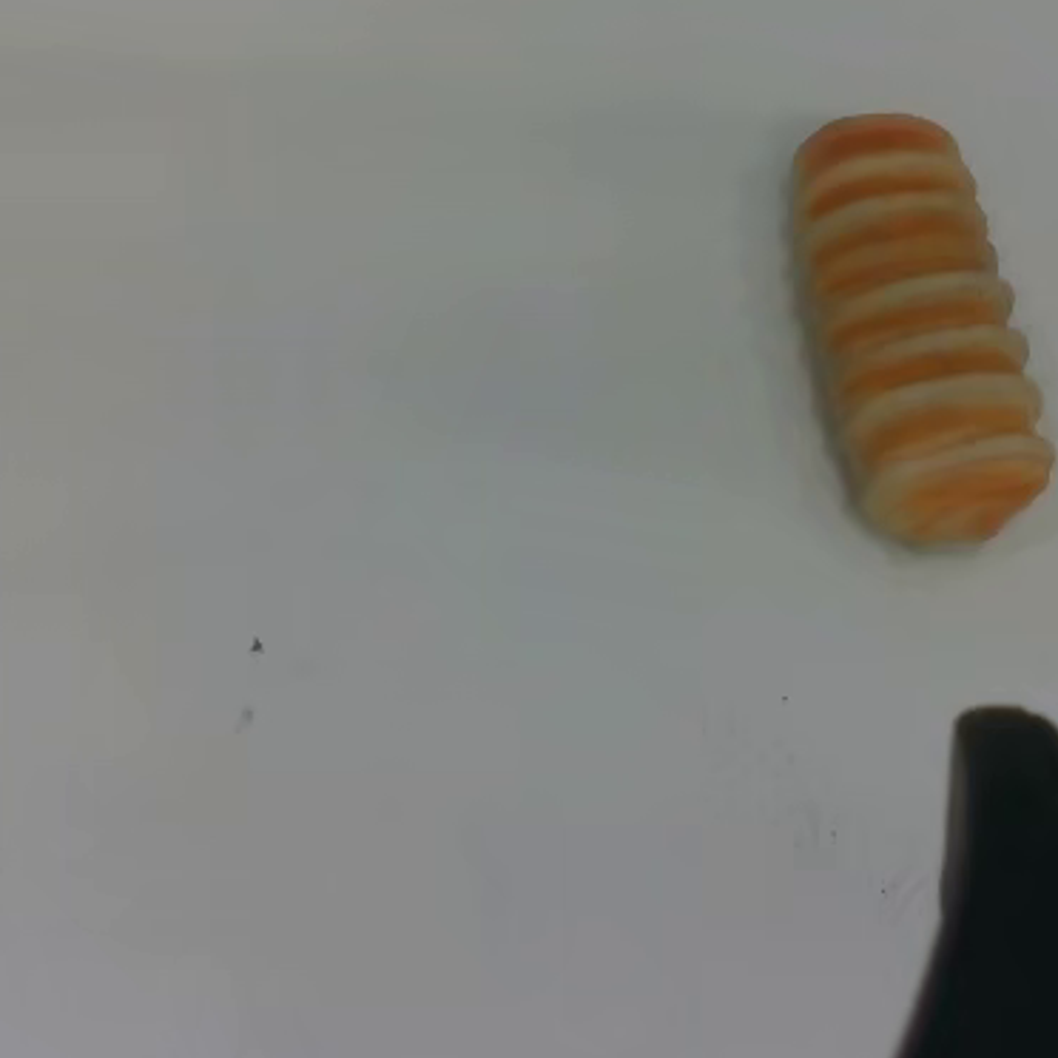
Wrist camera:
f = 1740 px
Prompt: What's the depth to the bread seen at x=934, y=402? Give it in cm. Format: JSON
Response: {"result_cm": 51.3}

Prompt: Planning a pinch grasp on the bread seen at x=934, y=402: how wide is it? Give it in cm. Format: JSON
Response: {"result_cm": 6.1}

